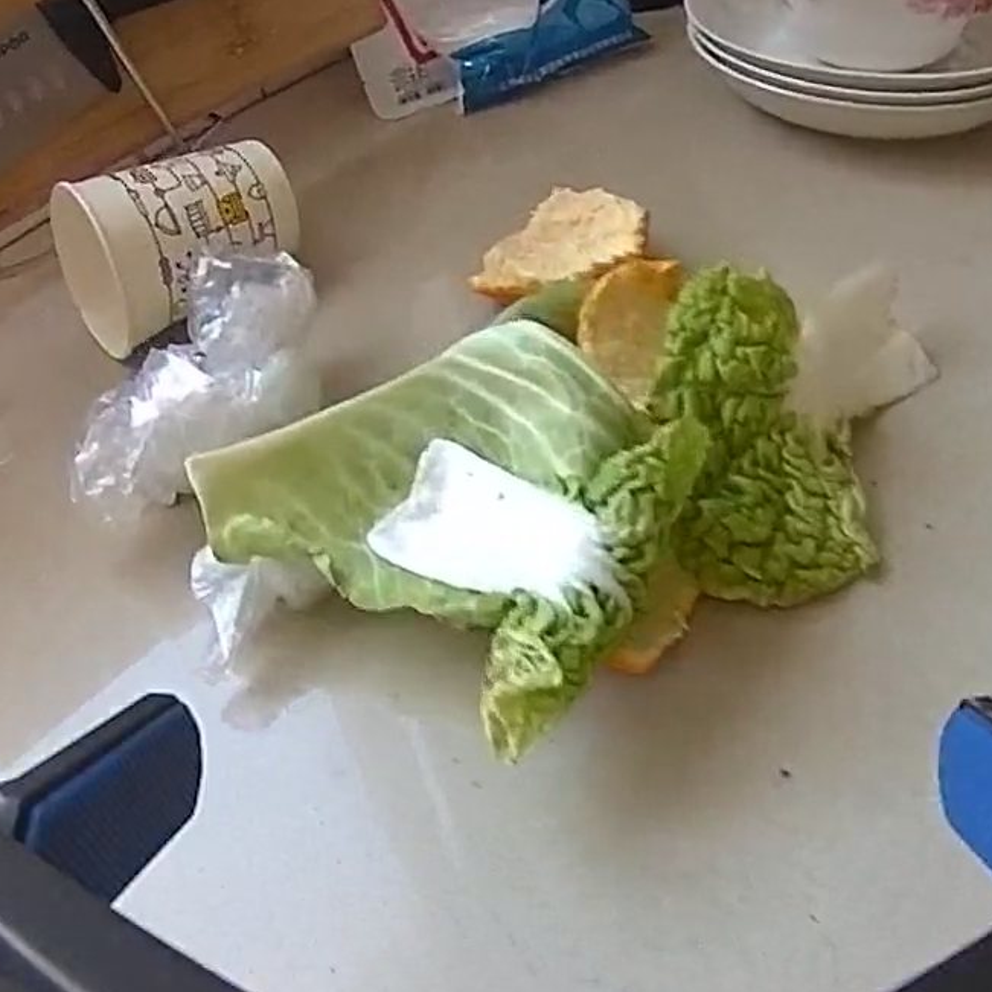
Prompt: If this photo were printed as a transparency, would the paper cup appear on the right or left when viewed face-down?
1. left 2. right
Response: 2

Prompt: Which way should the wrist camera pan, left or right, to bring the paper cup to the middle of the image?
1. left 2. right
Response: 1

